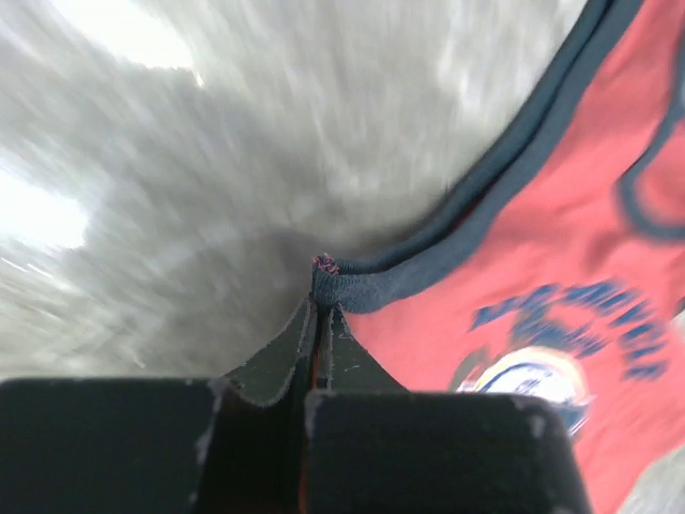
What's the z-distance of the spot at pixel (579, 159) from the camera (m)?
Approximately 0.25 m.
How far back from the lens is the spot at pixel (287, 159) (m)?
Approximately 0.19 m.
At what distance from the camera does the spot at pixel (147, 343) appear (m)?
Approximately 0.20 m.
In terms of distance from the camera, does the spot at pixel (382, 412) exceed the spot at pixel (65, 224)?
No.
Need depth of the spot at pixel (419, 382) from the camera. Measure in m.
Approximately 0.26 m.
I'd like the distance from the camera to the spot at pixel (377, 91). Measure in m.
Approximately 0.20 m.
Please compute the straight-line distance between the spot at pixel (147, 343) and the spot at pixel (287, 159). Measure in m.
Approximately 0.11 m.
